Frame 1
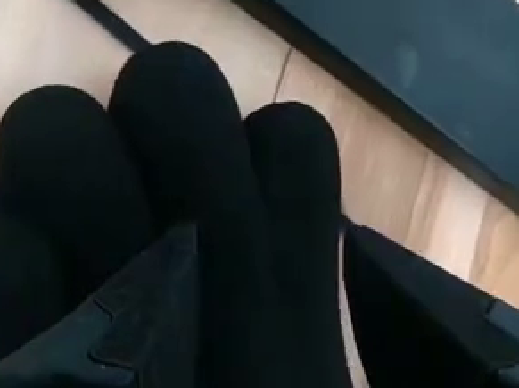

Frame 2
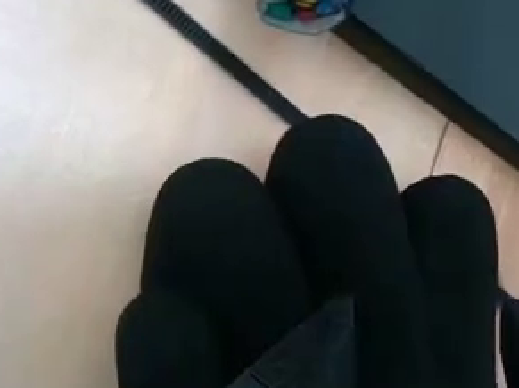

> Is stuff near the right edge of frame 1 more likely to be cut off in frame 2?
yes
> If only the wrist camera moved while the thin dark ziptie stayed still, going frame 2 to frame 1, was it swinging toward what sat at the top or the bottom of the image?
the bottom
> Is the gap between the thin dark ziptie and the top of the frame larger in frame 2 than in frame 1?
yes
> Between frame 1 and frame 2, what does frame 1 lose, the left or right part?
left
